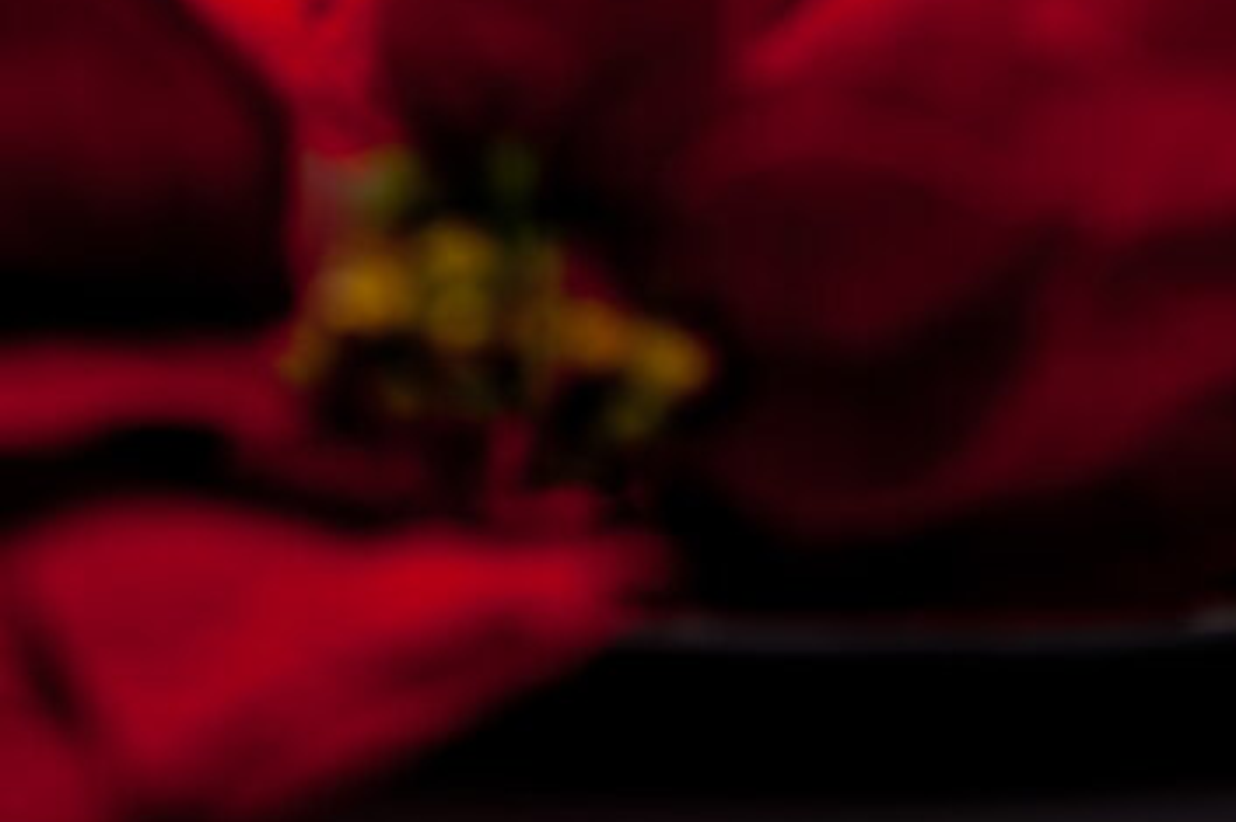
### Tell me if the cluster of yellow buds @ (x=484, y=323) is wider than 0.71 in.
Yes.

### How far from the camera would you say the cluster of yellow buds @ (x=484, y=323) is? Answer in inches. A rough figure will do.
16 in.

